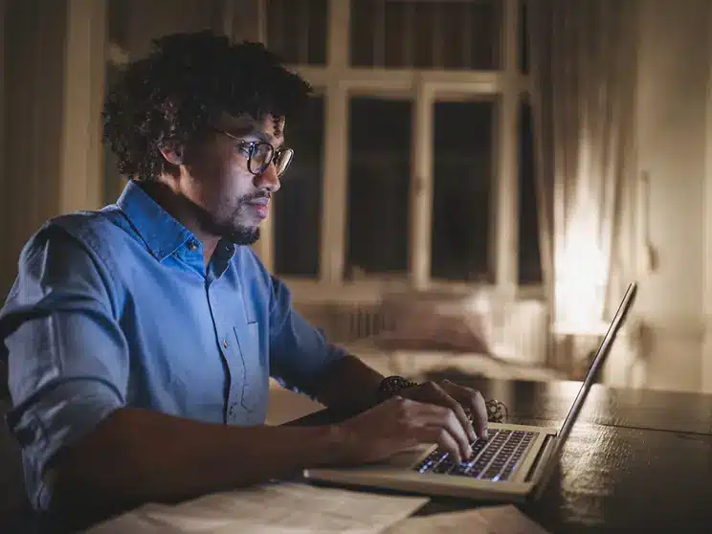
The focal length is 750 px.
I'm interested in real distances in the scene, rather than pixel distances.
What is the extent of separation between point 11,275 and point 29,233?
8.9 inches

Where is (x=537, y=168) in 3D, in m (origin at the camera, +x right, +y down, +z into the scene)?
(1.01, -0.55, 4.19)

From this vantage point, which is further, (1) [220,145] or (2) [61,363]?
(1) [220,145]

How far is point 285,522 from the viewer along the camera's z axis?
2.34 feet

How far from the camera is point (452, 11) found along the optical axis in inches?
180

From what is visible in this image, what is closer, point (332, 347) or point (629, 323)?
point (332, 347)

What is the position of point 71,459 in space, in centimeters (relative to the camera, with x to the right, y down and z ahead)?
(-30, 20, 79)

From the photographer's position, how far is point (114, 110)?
1.45m

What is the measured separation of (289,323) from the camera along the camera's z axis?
1540 mm

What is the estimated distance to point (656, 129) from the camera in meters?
3.98

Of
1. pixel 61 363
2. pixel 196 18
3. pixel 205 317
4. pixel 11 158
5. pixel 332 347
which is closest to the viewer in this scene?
pixel 61 363

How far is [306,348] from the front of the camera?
5.04ft

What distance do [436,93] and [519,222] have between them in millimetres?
905

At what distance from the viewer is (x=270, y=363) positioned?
5.14 feet

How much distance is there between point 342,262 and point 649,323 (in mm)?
1721

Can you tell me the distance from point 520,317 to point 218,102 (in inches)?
126

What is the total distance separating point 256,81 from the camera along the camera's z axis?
52.1 inches

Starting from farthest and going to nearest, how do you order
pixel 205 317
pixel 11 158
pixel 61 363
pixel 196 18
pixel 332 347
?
pixel 196 18, pixel 11 158, pixel 332 347, pixel 205 317, pixel 61 363

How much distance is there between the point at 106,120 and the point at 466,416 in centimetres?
94

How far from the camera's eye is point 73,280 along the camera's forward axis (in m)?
0.96

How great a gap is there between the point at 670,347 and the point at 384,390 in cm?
300

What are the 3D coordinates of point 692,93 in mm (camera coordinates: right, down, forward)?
(1728, -892, 3850)

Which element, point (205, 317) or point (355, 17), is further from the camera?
point (355, 17)
